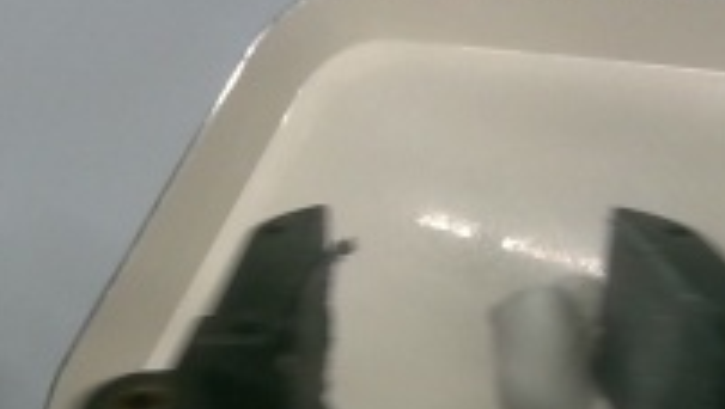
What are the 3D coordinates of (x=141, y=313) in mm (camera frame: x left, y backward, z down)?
(56, -200, 28)

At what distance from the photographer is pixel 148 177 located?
243mm

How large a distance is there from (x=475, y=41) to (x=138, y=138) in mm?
117

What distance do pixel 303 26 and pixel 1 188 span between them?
0.133 m

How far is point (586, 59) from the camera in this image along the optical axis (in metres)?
0.182

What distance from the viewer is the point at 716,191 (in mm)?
152

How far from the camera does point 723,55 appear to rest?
0.160 m

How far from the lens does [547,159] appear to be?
0.573 feet

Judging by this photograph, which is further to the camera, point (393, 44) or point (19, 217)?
point (19, 217)

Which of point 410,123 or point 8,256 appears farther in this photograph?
point 8,256

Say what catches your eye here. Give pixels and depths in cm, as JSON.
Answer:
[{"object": "tray", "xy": [170, 249], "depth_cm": 20.4}]

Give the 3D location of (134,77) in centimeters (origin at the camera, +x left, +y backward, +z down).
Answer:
(7.8, -27.3, -4.4)

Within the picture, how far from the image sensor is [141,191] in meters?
0.240

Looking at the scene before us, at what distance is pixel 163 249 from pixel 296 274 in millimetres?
120

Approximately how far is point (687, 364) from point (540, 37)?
0.410 feet

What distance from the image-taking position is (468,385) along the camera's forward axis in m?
0.157

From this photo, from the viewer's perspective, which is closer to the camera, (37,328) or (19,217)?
(37,328)

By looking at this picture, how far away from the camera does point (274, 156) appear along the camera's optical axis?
0.218 metres
